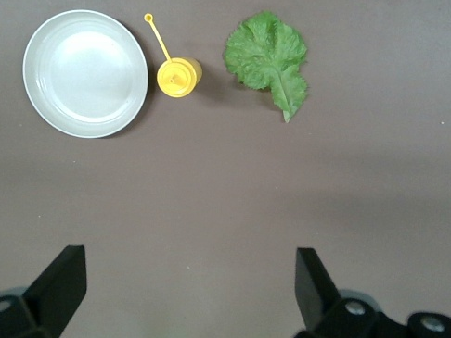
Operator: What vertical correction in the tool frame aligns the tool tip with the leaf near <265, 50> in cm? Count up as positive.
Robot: +12.9
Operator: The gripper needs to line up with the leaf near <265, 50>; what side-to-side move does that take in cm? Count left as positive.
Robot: -8.8
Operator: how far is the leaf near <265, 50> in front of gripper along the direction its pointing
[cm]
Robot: 40.0
